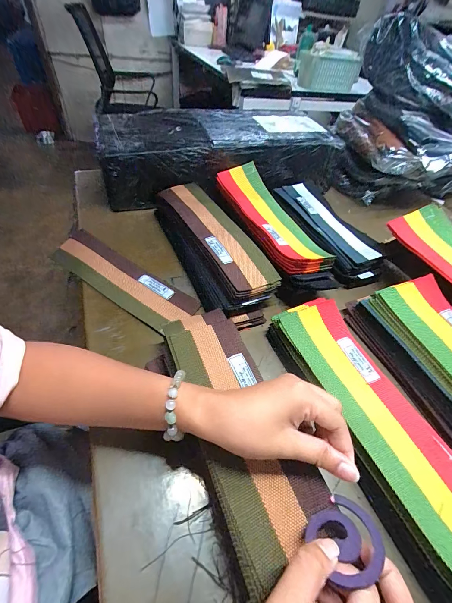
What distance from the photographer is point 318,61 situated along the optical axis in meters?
1.24

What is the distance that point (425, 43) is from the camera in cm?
54.5

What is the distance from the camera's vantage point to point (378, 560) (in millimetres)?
179

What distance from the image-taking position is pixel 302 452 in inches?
8.29

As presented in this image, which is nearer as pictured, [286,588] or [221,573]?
[286,588]

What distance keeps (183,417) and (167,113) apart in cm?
69.1

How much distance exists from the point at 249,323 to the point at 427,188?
2.185 feet

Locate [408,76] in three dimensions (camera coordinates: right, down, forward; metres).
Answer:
(0.374, -0.460, 0.569)

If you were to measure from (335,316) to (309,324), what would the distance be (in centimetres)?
3.6

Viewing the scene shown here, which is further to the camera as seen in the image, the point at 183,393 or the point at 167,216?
the point at 167,216

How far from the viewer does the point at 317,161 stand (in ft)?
2.02

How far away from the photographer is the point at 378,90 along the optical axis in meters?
0.62

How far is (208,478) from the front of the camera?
0.910 ft

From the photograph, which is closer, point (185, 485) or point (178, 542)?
point (178, 542)

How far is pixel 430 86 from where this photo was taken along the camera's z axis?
0.57m

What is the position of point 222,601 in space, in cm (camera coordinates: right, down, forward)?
(-0.3, 24.4, 22.5)

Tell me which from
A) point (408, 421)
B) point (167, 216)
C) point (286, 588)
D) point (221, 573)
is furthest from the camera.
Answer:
point (167, 216)

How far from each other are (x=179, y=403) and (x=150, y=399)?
0.085 ft

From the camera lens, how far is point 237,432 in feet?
0.68

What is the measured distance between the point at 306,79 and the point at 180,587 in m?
1.74

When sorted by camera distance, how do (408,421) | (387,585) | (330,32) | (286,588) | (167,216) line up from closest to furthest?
(286,588) → (387,585) → (408,421) → (167,216) → (330,32)

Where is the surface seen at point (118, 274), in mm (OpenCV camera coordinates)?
(-178, -44, 461)

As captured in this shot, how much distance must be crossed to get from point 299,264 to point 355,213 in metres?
0.42
